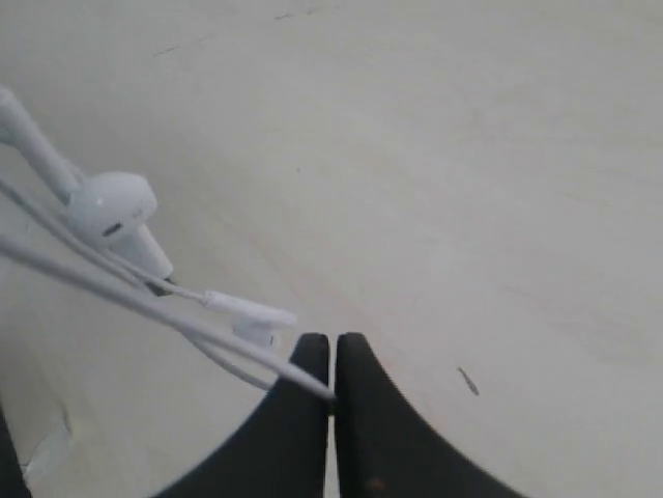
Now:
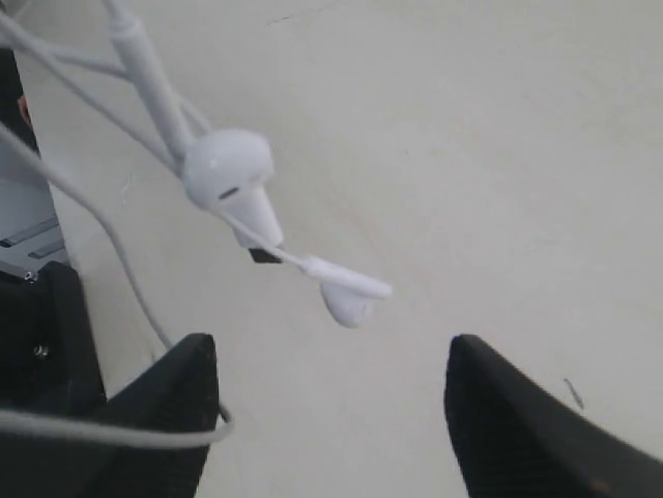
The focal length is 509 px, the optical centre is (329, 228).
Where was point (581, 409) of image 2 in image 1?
[476, 395]
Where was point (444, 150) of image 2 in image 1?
[333, 166]
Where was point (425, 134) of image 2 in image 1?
[313, 152]
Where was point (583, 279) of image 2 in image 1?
[465, 273]
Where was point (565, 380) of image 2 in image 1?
[458, 369]
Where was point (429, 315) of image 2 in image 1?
[333, 328]
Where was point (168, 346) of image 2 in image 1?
[77, 397]
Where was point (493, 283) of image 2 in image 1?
[388, 288]
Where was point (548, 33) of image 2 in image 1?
[413, 46]
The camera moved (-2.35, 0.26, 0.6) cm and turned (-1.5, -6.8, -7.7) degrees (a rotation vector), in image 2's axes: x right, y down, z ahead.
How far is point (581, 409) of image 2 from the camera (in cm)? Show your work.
Same point in image 1: (476, 395)
Lens distortion: small
With the camera's turn undone = (476, 395) rotated by (1.5, 6.8, 7.7) degrees = (518, 410)
Parallax in x = 518 - 581 = -63 px
Pixels from centre = 518 - 329 = 189 px
Depth = (focal length * move right - pixels from centre * move ahead) / parallax = (509 * (-2.35) - 189 * 0.6) / (-63) = (-1196.15 - 113.4) / (-63) = -1309.55 / (-63) = 20.8 cm
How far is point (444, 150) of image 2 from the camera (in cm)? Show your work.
Same point in image 1: (333, 166)
Lens distortion: small
With the camera's turn undone = (333, 166) rotated by (1.5, 6.8, 7.7) degrees = (403, 157)
Parallax in x = 403 - 444 = -41 px
Pixels from centre = 403 - 329 = 74 px
Depth = (focal length * move right - pixels from centre * move ahead) / parallax = (509 * (-2.35) - 74 * 0.6) / (-41) = (-1196.15 - 44.4) / (-41) = -1240.55 / (-41) = 30.3 cm
